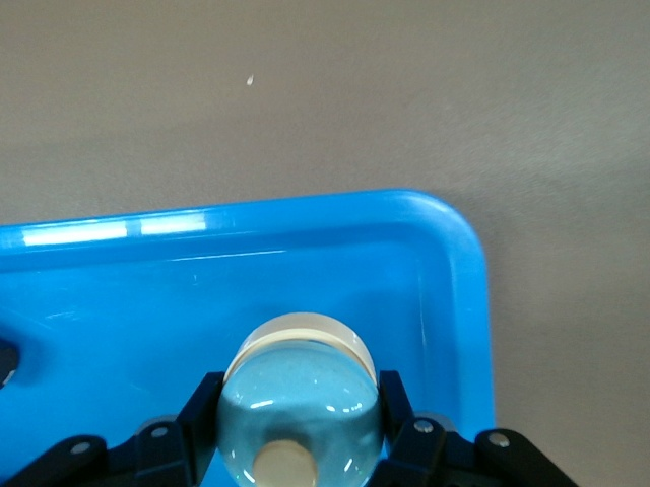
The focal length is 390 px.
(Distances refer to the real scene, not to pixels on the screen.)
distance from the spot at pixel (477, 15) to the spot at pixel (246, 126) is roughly twelve centimetres
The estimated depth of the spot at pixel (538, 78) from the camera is eighteen centimetres.
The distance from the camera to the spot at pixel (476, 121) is nineteen centimetres.
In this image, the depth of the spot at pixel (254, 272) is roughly twenty centimetres.
